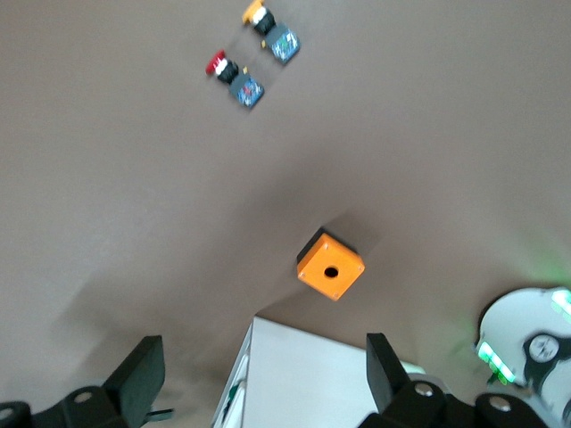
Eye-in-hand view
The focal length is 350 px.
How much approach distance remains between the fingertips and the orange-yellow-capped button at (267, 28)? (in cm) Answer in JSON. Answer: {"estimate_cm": 31.1}
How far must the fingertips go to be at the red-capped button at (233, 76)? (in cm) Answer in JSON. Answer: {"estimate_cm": 39.2}
